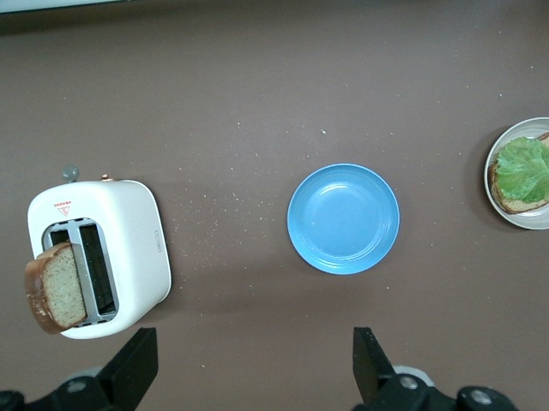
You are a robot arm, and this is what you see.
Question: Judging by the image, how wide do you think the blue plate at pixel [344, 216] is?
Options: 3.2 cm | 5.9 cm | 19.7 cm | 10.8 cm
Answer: 19.7 cm

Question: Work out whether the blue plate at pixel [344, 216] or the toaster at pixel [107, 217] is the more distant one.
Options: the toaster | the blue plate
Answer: the blue plate

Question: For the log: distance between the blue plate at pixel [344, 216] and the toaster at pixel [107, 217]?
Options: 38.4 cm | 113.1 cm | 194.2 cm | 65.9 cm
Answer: 38.4 cm

